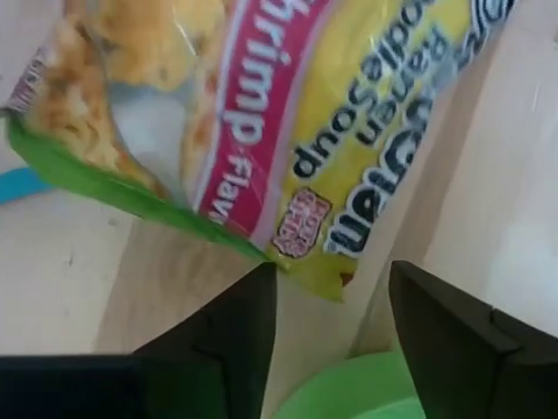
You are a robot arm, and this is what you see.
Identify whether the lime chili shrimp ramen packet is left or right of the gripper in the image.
left
